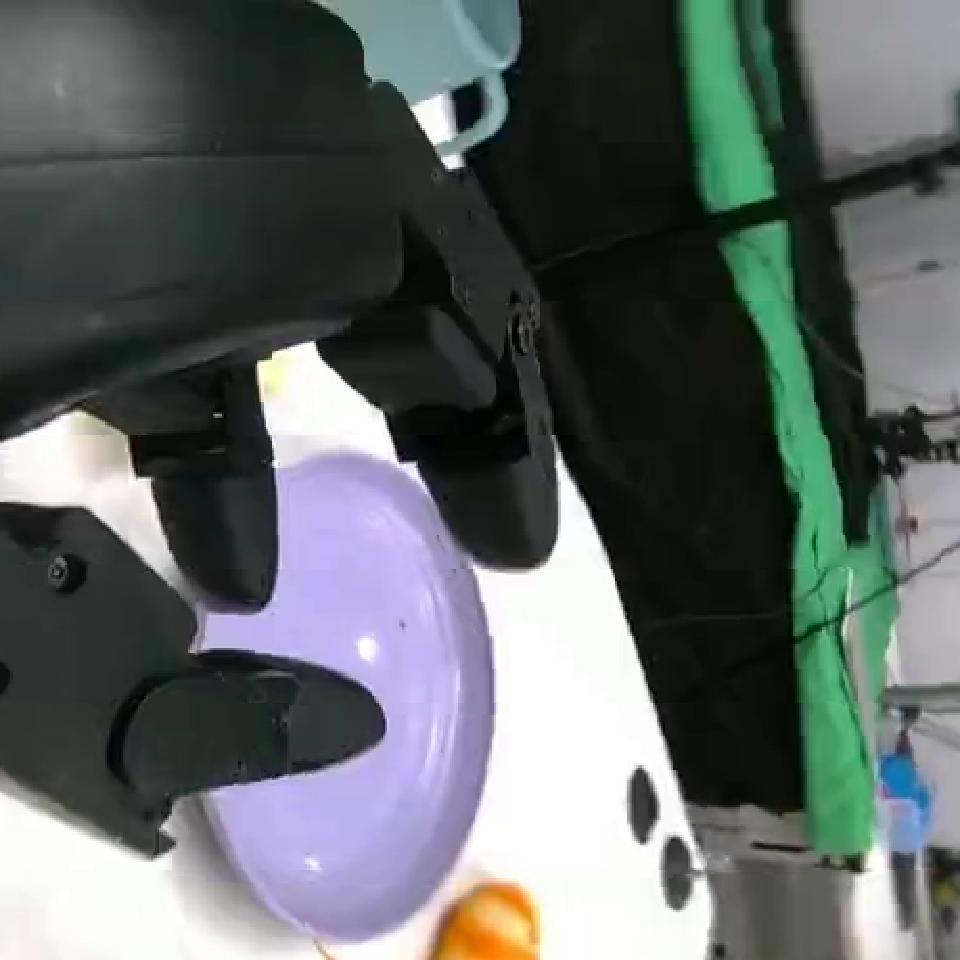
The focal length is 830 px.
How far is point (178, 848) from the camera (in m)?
0.279
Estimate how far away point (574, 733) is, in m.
0.538
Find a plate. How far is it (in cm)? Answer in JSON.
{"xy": [396, 691], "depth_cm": 38.6}
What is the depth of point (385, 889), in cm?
34.4
